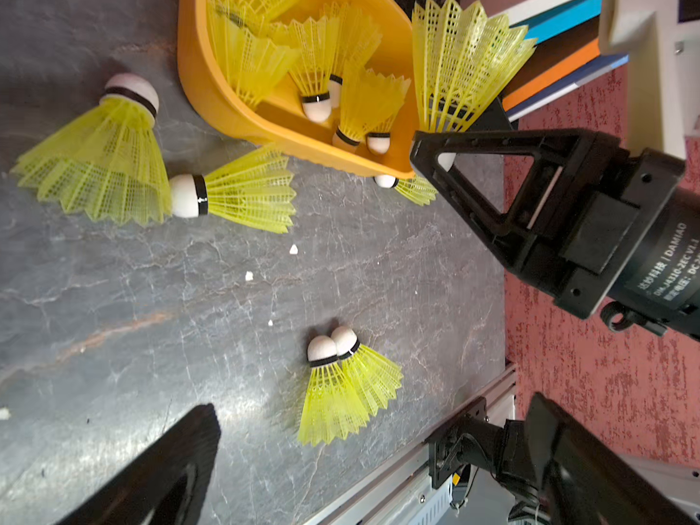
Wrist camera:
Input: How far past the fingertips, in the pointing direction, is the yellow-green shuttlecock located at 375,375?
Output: 163mm forward.
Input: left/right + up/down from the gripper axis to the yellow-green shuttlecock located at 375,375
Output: 3mm right, 171mm down.
